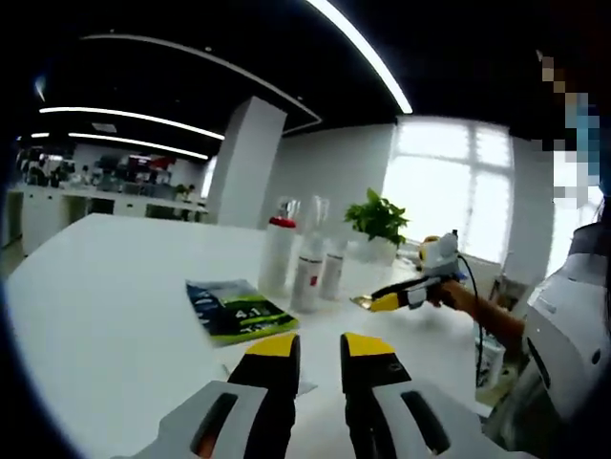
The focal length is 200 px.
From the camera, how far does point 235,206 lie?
2750 mm

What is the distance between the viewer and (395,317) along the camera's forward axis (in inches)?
13.32

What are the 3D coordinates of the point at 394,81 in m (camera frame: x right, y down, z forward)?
(0.831, -1.671, 1.512)

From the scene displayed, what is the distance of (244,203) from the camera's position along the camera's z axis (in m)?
2.850

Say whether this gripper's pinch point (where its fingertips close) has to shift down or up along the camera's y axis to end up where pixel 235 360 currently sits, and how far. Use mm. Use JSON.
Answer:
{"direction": "down", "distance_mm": 63}

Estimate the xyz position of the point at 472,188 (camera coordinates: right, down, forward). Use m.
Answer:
(1.830, -0.611, 1.787)

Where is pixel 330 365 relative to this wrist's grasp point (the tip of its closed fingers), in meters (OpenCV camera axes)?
(0.019, 0.081, 0.060)

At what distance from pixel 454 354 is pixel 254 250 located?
619 mm

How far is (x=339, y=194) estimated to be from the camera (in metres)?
2.949

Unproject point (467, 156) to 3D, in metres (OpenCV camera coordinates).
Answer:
(1.860, -1.038, 1.801)

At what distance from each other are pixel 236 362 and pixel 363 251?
3.102 ft

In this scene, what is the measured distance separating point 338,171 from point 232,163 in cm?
159.7

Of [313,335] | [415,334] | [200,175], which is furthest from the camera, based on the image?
[200,175]

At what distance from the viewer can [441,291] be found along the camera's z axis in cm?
31.9

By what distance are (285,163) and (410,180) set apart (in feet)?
8.070

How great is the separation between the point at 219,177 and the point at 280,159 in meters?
1.585

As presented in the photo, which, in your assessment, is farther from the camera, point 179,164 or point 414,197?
point 179,164

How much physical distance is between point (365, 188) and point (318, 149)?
124.5cm

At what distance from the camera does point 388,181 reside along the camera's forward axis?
98.87 inches

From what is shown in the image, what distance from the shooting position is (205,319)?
0.203 m

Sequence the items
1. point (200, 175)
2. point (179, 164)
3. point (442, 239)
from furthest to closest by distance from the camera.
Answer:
point (200, 175) → point (179, 164) → point (442, 239)

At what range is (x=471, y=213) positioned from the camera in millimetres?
1799

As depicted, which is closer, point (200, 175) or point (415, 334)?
point (415, 334)

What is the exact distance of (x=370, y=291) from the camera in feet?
1.594

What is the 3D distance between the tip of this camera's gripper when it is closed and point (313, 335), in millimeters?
136

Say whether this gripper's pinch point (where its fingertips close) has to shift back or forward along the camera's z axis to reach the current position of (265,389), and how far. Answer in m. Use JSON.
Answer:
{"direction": "back", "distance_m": 0.067}

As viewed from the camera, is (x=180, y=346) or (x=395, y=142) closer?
(x=180, y=346)
